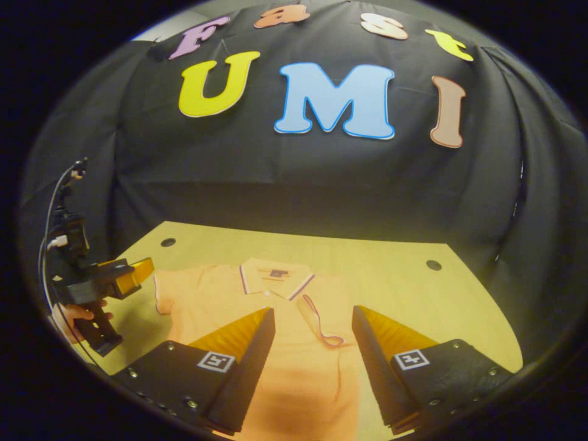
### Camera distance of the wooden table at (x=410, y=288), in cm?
37.8

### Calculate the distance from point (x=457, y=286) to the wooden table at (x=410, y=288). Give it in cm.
15.5

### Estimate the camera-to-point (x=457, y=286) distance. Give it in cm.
34.8

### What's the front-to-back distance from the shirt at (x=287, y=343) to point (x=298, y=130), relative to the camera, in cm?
24.2

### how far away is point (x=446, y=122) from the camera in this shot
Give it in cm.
39.6

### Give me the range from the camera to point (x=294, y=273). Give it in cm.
44.2

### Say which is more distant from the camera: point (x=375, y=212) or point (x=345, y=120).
point (x=375, y=212)

